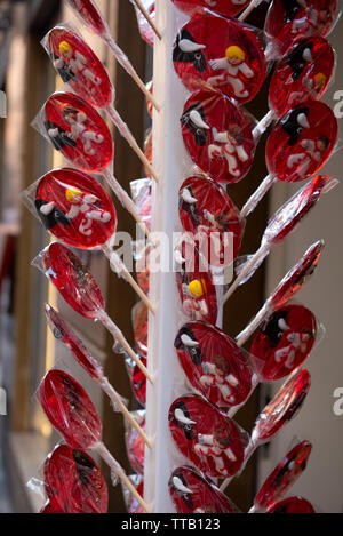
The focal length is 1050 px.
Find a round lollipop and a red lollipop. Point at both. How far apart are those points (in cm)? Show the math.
Round lollipop: pixel (88, 79), depth ≈ 74.9 cm
Red lollipop: pixel (78, 420), depth ≈ 75.4 cm
Gap in the image plane ≈ 24.3 cm
Depth gap = 75.4 − 74.9 = 0.5 cm
Total distance = √(gap in the image plane² + depth gap²) = √(24.3² + 0.5²) = 24.3 cm
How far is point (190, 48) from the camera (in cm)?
71.9
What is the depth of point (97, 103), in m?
0.760
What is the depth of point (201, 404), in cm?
73.4
